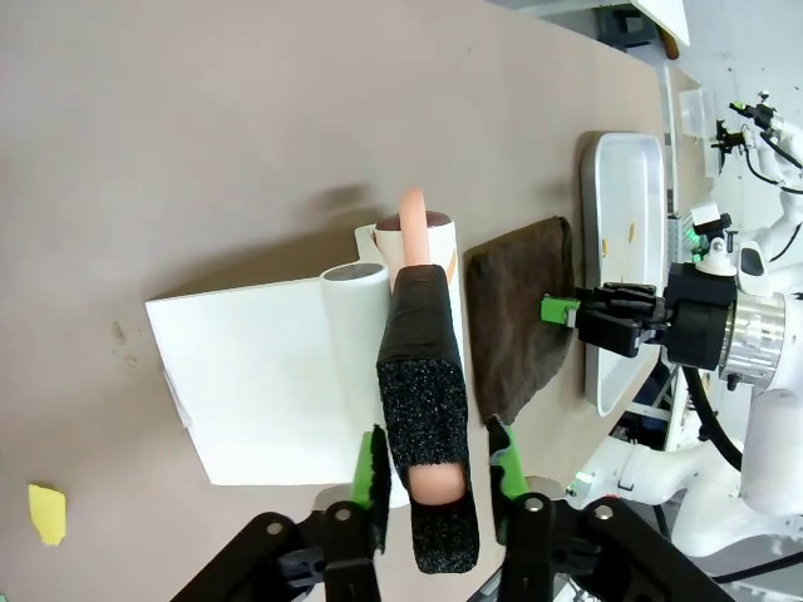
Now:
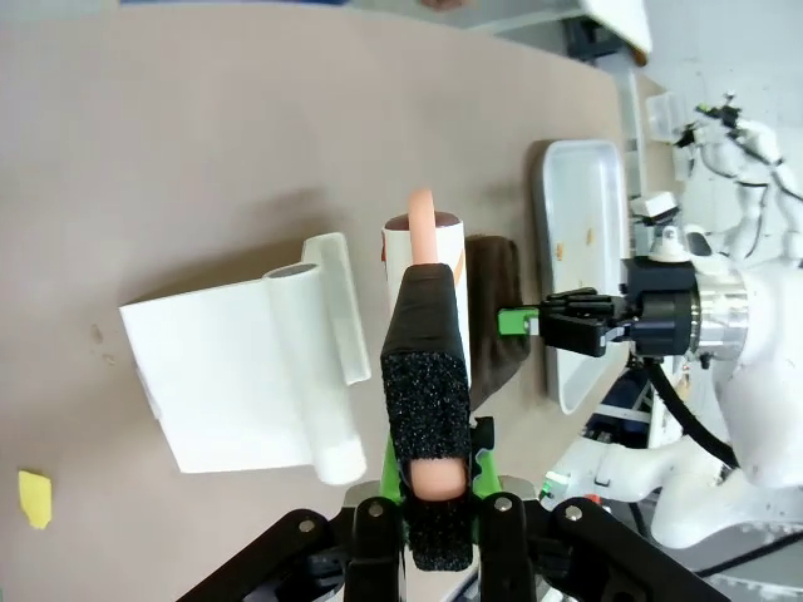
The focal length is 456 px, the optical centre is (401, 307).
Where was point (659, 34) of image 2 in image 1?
[694, 27]
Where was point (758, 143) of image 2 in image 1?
[791, 145]
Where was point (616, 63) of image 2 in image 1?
[649, 54]
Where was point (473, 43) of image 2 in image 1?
[527, 25]
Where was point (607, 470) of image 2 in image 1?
[632, 474]
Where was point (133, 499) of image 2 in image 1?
[156, 512]
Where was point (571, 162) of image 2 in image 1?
[616, 155]
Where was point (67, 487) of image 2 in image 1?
[82, 498]
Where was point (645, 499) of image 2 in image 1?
[669, 501]
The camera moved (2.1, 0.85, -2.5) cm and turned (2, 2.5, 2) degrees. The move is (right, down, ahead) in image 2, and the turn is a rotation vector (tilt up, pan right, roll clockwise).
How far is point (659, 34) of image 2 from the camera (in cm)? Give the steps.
In image 1: (694, 27)
Lens distortion: too large to triangulate
Depth by eye ≈ 266.8 cm
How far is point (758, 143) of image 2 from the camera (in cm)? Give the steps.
In image 1: (791, 145)
Lens distortion: too large to triangulate
Depth by eye ≈ 125.8 cm
